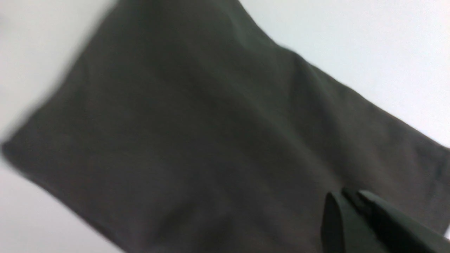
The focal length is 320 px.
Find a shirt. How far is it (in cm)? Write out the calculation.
Position in the image: (196, 133)
Edges: (20, 126), (409, 126)
Size in the image = 409 - 20 = 389 px
True size: about 36.0 cm
Depth = focal length * true size / size in the image = 320 * 36.0 / 389 = 29.6 cm
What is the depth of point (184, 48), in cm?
30.6
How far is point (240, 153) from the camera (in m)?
0.288
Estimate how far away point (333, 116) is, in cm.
30.2
